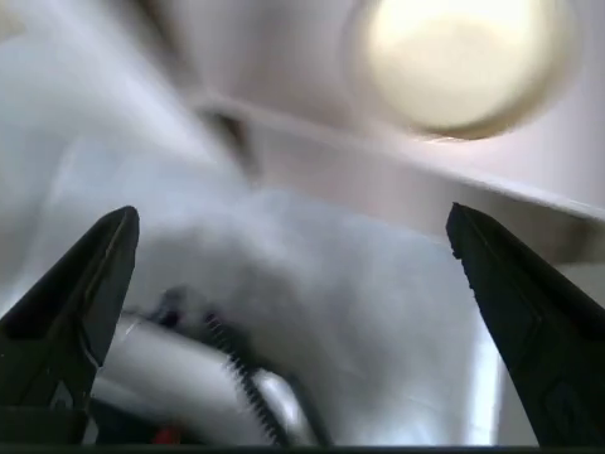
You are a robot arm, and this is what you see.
The image puts pixel x=359, y=265 at a depth of 73.9 centimetres.
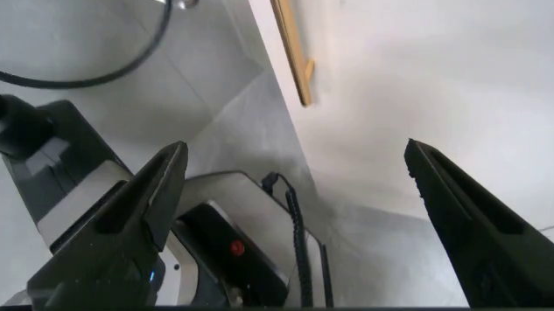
The image puts pixel x=246, y=135 at a depth of 96.1 centimetres.
